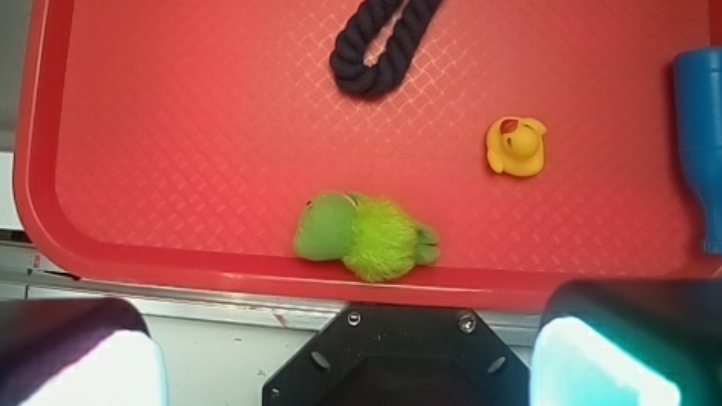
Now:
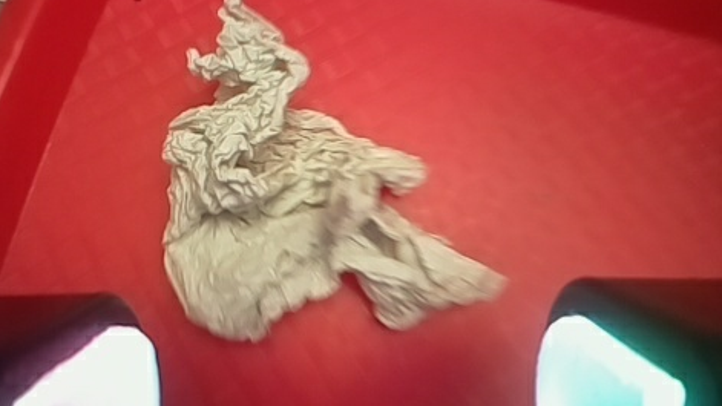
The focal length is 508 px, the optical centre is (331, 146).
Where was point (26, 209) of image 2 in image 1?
out of view
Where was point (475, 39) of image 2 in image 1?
out of view
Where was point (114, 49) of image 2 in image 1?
out of view
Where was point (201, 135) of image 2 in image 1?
out of view
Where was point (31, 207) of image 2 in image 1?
out of view
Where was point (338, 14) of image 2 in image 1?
out of view
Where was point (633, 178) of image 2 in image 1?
out of view
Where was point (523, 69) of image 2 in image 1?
out of view
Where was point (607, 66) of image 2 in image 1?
out of view
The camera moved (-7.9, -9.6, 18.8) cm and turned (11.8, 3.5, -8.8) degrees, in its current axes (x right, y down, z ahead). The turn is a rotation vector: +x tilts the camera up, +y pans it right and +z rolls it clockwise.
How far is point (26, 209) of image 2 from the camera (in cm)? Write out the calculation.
In image 1: out of view, so can't triangulate
Depth by eye ≈ 12.5 cm
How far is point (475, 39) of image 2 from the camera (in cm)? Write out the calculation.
In image 1: out of view, so can't triangulate
Depth by eye ≈ 14.6 cm
